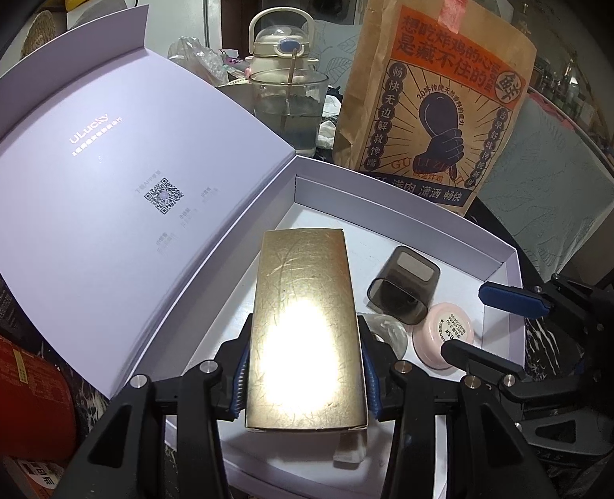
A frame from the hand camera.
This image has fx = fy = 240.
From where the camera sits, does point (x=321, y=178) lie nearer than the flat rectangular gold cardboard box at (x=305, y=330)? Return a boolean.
False

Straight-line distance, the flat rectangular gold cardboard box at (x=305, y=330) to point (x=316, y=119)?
~25.9 cm.

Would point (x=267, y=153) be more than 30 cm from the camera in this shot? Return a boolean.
False

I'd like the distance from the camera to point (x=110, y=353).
~8.3 cm.

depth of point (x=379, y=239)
~21.7 cm.

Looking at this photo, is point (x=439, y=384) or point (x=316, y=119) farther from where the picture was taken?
Point (x=316, y=119).

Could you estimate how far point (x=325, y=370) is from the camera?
~8.2 cm.

